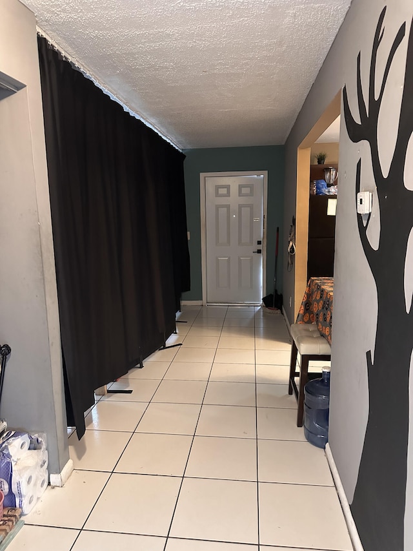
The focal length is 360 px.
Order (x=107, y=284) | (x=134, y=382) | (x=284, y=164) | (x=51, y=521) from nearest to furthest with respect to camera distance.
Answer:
(x=51, y=521) < (x=107, y=284) < (x=134, y=382) < (x=284, y=164)

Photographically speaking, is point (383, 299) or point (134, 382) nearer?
point (383, 299)

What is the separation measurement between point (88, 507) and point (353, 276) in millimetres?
1628

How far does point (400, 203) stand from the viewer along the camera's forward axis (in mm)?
1084

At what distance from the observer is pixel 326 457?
202 centimetres

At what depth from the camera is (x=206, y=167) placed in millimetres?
5102

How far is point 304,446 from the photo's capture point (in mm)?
2129

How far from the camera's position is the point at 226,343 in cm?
380

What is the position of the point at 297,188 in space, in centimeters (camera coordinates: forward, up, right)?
(352, 85, 89)

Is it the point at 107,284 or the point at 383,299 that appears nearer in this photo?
the point at 383,299

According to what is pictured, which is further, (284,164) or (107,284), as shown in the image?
(284,164)

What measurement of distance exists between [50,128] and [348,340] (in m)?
1.73

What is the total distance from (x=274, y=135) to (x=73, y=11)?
308cm

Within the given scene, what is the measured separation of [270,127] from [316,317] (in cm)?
230

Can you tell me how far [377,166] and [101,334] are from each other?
179cm

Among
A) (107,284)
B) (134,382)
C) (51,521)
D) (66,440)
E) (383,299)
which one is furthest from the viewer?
(134,382)

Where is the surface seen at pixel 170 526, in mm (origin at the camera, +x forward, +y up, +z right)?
(1591, -1109, -158)

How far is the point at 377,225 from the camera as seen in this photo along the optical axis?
1282 mm

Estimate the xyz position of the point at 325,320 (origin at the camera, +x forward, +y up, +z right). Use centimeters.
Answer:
(236, -29, 78)

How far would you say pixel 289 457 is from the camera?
2.03 metres

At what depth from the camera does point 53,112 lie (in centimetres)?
179

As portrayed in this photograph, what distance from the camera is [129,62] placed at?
7.12 ft

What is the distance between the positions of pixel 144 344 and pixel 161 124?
2.23 metres
